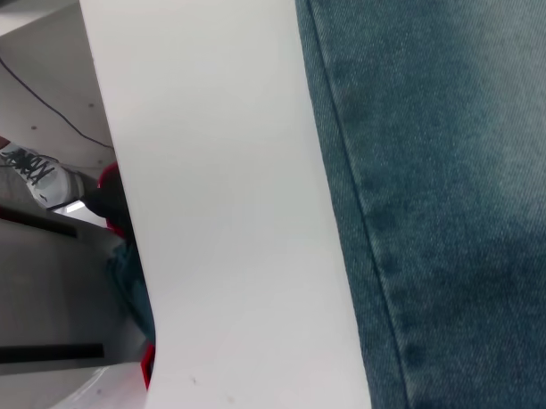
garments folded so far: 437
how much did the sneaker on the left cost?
can't tell from the photo
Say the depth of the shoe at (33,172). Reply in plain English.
Approximately 86.5 centimetres.
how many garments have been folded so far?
437 garments
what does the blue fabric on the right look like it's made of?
denim
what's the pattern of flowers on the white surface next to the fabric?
there are no flowers on it, the white surface is plain.
